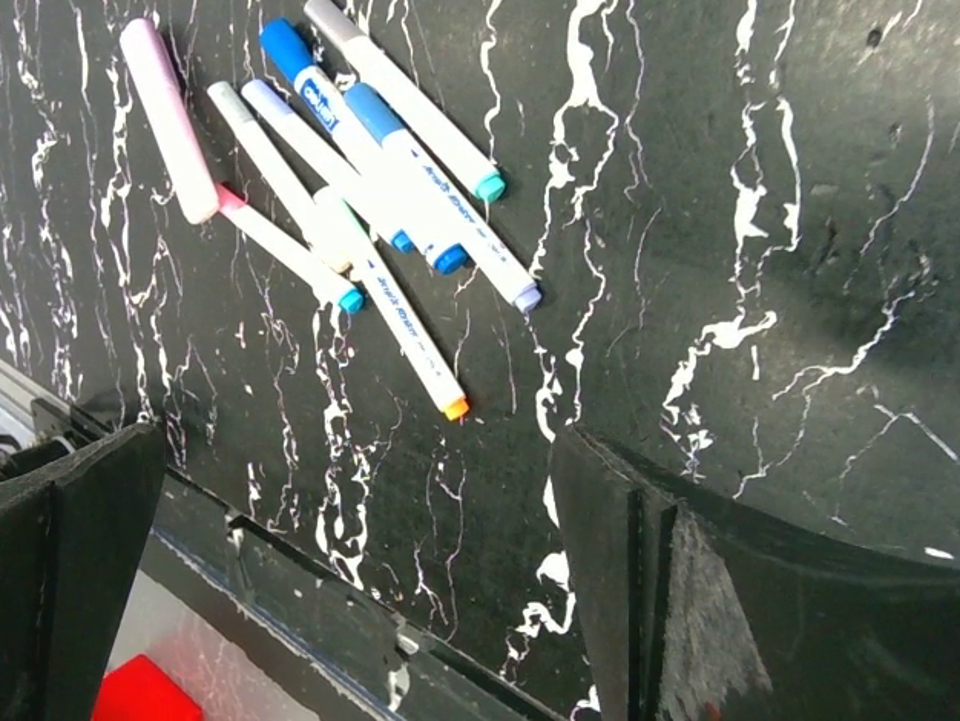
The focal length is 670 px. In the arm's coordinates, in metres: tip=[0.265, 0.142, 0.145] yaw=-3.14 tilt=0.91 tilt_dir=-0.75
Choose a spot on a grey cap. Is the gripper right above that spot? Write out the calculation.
Grey cap: at (325, 14)
Going straight down, the gripper lands at: (610, 325)
Offset right in the image ≈ -0.134 m
Offset up in the image ≈ 0.116 m
Image right, in the arm's axes = (cos(yaw), sin(yaw)) = (cos(-3.14), sin(-3.14)) = (-1.000, -0.002)
Image up, in the arm's axes = (-sin(yaw), cos(yaw)) = (0.002, -1.000)
Move = offset right * image right + offset up * image up = -0.134 * (-1.000, -0.002) + 0.116 * (0.002, -1.000) = (0.134, -0.116) m
Goal = tip + move = (0.265, 0.142) + (0.134, -0.116) = (0.399, 0.026) m
Length of the move = sqrt(0.134^2 + (-0.116)^2) = 0.177 m
Lined up (within 0.02 m)? 0.177 >= 0.02, so no
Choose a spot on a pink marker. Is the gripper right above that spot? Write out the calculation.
Pink marker: at (140, 39)
Going straight down, the gripper lands at: (610, 325)
Offset right in the image ≈ -0.270 m
Offset up in the image ≈ 0.118 m
Image right, in the arm's axes = (cos(yaw), sin(yaw)) = (cos(-3.14), sin(-3.14)) = (-1.000, -0.002)
Image up, in the arm's axes = (-sin(yaw), cos(yaw)) = (0.002, -1.000)
Move = offset right * image right + offset up * image up = -0.270 * (-1.000, -0.002) + 0.118 * (0.002, -1.000) = (0.270, -0.117) m
Goal = tip + move = (0.265, 0.142) + (0.270, -0.117) = (0.535, 0.025) m
Length of the move = sqrt(0.270^2 + (-0.117)^2) = 0.294 m
Lined up (within 0.02 m)? 0.294 >= 0.02, so no
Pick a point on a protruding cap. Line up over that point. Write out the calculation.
Protruding cap: at (279, 39)
Going straight down, the gripper lands at: (610, 325)
Offset right in the image ≈ -0.159 m
Offset up in the image ≈ 0.108 m
Image right, in the arm's axes = (cos(yaw), sin(yaw)) = (cos(-3.14), sin(-3.14)) = (-1.000, -0.002)
Image up, in the arm's axes = (-sin(yaw), cos(yaw)) = (0.002, -1.000)
Move = offset right * image right + offset up * image up = -0.159 * (-1.000, -0.002) + 0.108 * (0.002, -1.000) = (0.159, -0.108) m
Goal = tip + move = (0.265, 0.142) + (0.159, -0.108) = (0.424, 0.034) m
Length of the move = sqrt(0.159^2 + (-0.108)^2) = 0.192 m
Lined up already (within 0.02 m)? 0.192 >= 0.02, so no
